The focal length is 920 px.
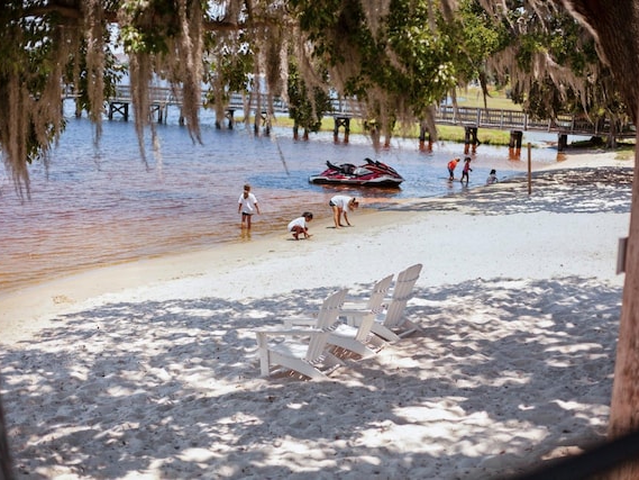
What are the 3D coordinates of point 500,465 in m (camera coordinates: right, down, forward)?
(1.16, 1.45, 5.88)

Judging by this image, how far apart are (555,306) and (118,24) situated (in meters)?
5.94

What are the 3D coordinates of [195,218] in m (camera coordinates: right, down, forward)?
(-3.70, -0.64, 27.51)

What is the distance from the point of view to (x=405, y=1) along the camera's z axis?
8588 mm

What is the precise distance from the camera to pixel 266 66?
8973mm

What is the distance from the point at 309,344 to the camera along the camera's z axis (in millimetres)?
8431

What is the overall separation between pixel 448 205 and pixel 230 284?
1310cm

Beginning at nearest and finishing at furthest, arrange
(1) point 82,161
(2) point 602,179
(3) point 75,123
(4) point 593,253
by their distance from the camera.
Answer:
(4) point 593,253 < (2) point 602,179 < (1) point 82,161 < (3) point 75,123

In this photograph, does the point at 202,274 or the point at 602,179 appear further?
the point at 602,179

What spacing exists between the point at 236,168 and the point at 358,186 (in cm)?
1114

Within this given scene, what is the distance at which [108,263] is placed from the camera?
1999 cm

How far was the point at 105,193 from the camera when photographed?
34.2m

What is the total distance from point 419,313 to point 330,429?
13.0 feet

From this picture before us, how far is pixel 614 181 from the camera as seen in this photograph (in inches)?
1138

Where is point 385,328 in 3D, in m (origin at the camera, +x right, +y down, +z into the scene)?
(0.69, 0.92, 9.49)

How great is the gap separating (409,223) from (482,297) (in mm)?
10932

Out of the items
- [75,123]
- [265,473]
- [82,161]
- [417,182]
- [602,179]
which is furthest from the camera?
[75,123]

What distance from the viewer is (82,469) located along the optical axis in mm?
6561

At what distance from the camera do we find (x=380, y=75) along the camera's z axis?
856 cm

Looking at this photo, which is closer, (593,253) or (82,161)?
(593,253)

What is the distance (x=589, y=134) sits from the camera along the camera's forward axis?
46.9 metres

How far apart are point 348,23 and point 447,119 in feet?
132

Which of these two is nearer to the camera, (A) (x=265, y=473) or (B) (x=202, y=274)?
(A) (x=265, y=473)
